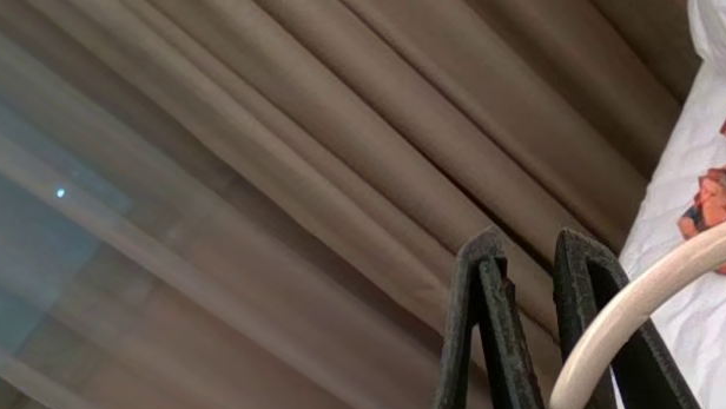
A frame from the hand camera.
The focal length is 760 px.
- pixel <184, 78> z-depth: 4.6ft
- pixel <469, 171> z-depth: 5.4ft
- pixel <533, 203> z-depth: 5.5ft
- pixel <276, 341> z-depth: 4.9ft
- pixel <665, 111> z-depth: 6.0ft
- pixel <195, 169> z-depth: 5.0ft
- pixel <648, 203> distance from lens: 3.7ft
